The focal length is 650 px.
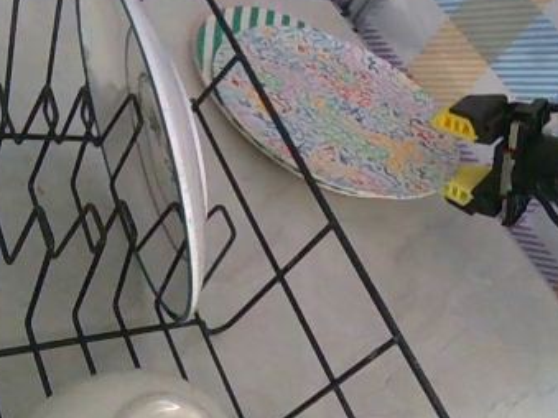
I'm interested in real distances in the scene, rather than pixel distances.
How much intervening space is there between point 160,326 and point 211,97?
25.7 cm

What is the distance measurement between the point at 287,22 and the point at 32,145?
361 millimetres

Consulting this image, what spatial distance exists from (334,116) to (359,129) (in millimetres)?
28

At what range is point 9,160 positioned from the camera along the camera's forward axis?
1.440ft

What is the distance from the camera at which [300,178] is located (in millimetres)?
587

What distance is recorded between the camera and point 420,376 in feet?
1.084

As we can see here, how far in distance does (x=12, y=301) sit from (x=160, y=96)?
176 mm

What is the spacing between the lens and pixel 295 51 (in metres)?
0.689

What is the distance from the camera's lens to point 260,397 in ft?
1.366

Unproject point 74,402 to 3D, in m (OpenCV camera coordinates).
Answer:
(-0.088, 0.084, 0.281)

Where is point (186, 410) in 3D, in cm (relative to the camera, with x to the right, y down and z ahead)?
(-4.1, 9.0, 28.5)

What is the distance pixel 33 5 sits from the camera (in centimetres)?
55.2

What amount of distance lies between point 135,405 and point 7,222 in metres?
0.182

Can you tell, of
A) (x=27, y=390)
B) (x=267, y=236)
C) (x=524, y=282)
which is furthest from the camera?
(x=524, y=282)

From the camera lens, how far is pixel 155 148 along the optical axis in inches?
15.44

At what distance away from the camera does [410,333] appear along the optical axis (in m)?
0.530

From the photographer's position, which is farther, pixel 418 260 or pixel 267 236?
pixel 418 260

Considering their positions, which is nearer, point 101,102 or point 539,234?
point 101,102

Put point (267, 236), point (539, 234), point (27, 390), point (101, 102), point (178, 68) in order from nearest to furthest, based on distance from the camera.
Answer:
1. point (27, 390)
2. point (101, 102)
3. point (267, 236)
4. point (178, 68)
5. point (539, 234)

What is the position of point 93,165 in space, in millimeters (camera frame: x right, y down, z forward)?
(-130, -30, 473)

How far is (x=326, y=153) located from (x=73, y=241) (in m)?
0.257

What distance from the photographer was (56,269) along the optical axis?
1.328 feet

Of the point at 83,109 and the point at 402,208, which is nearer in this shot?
the point at 83,109
